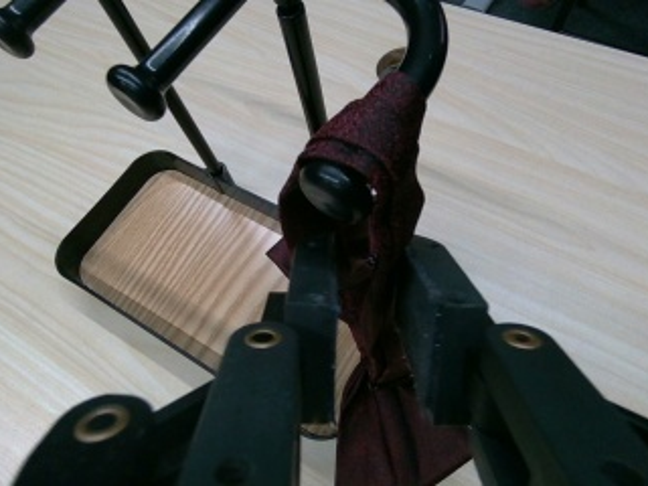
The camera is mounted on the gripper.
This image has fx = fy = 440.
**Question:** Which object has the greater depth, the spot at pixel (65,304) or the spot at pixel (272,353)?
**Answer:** The spot at pixel (65,304)

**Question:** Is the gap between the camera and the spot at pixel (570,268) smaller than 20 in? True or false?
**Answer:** True

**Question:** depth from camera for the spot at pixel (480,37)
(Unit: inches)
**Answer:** 13.9 in

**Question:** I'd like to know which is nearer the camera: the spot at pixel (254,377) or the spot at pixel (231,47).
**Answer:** The spot at pixel (254,377)

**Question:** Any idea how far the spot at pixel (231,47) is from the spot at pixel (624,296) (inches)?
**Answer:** 13.5 in

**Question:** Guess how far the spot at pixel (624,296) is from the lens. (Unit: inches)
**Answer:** 9.8 in

